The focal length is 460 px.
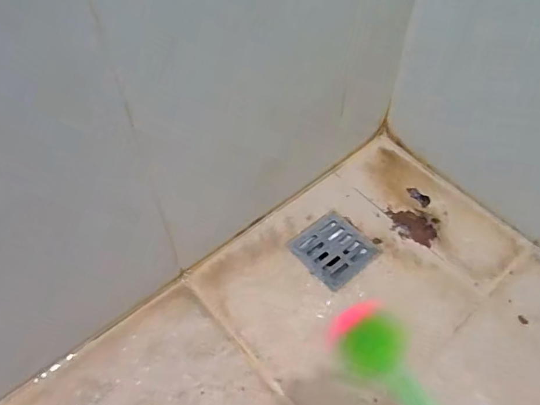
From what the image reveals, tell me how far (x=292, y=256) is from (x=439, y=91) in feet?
1.117

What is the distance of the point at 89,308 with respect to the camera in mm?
512

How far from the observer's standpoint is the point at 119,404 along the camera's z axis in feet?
1.746

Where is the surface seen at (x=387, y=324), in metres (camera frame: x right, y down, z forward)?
(0.146, 0.150, 0.560)

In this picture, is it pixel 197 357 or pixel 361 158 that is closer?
pixel 197 357

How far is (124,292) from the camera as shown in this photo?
546 millimetres

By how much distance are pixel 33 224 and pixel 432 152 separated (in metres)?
0.579

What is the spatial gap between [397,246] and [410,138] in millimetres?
198

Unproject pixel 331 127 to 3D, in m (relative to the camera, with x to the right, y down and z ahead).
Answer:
(0.091, -0.110, 0.668)

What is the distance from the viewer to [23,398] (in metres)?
0.535

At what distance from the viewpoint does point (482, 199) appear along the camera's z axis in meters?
0.689

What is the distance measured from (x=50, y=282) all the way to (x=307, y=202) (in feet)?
1.247

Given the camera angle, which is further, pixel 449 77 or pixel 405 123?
pixel 405 123

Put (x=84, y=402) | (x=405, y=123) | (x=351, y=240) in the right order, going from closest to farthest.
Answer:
(x=84, y=402)
(x=351, y=240)
(x=405, y=123)

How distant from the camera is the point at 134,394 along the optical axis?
1.771 feet

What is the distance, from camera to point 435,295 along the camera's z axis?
613 millimetres

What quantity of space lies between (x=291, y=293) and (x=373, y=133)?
0.323 metres

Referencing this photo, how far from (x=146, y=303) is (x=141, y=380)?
0.317 feet

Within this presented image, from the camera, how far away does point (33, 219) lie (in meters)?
0.429

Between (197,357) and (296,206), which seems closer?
(197,357)

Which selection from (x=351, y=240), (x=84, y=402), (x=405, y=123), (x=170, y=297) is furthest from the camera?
(x=405, y=123)

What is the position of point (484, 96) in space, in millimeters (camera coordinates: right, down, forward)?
(312, -154, 651)

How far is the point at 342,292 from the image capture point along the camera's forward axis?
60.9cm
